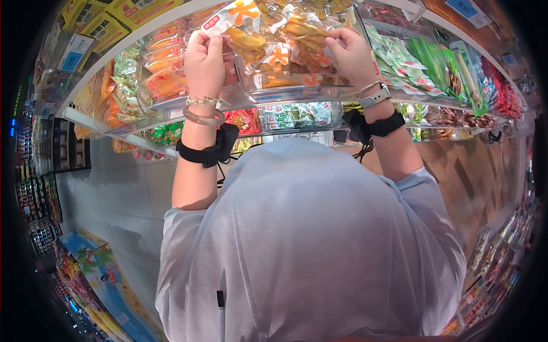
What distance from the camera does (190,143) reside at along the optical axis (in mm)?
226

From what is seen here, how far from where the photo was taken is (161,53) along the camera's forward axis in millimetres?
275

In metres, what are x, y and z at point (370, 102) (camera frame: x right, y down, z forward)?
(0.135, -0.086, 0.227)

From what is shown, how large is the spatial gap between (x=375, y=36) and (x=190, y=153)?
0.534 metres

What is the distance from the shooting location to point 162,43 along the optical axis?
0.260 metres

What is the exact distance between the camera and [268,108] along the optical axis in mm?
600

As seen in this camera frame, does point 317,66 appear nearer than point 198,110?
No

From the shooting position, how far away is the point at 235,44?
8.38 inches

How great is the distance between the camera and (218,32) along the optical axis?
0.183 metres

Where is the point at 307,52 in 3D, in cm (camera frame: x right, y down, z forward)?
(5.2, -20.6, 28.8)

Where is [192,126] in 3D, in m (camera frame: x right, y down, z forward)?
(-0.119, -0.046, 0.218)

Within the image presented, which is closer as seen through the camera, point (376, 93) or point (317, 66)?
point (376, 93)

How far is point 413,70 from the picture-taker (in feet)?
1.012

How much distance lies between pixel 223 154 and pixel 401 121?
1.013 feet

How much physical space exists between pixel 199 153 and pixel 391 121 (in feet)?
0.982

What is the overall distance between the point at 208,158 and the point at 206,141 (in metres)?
0.031

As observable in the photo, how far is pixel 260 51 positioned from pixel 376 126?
8.78 inches

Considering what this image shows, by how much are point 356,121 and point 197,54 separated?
0.267 m

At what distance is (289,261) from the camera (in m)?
0.152

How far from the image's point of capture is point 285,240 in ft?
0.546
